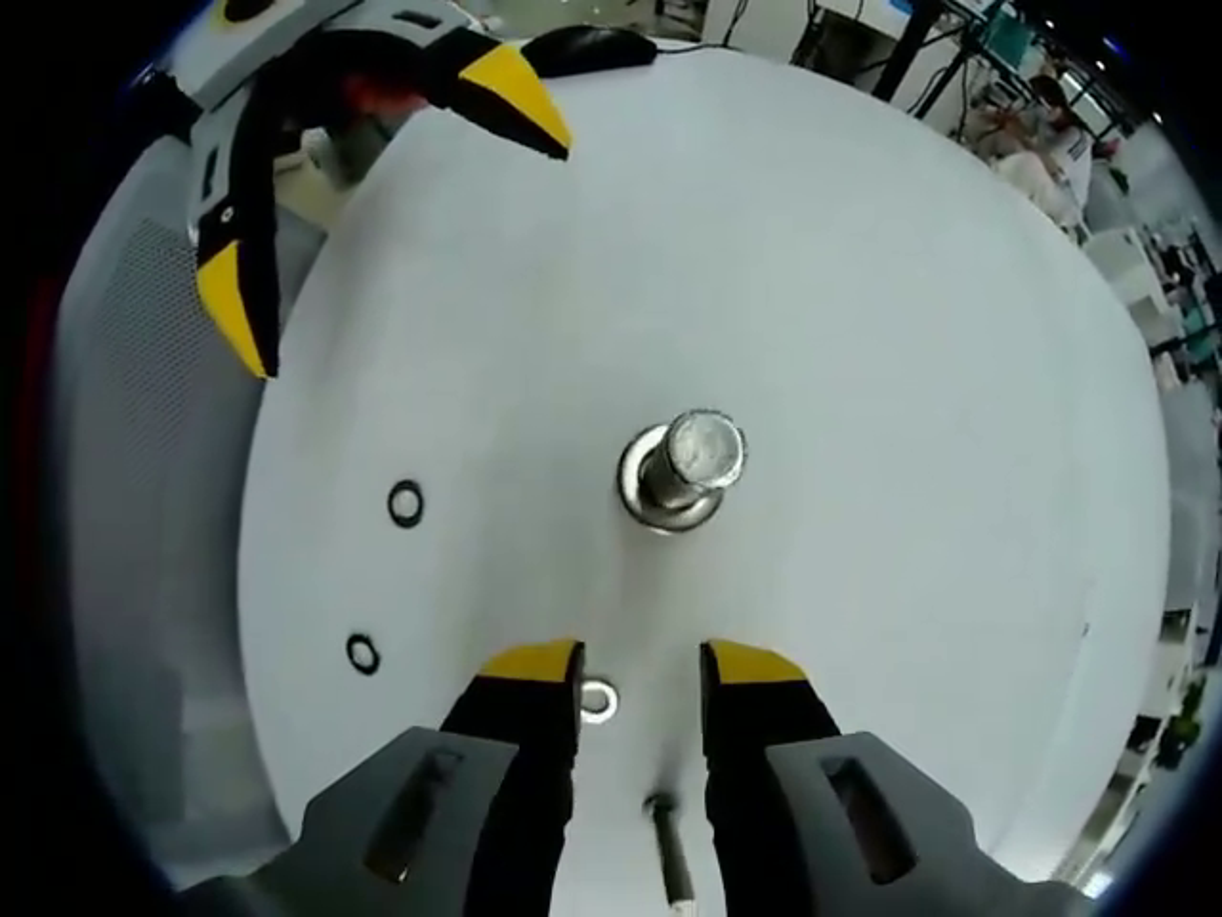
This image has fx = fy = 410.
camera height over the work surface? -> It's 5.8 inches up.
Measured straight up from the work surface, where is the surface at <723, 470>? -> Its height is 2.6 inches.
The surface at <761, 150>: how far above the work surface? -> It's 0.0 inches up.
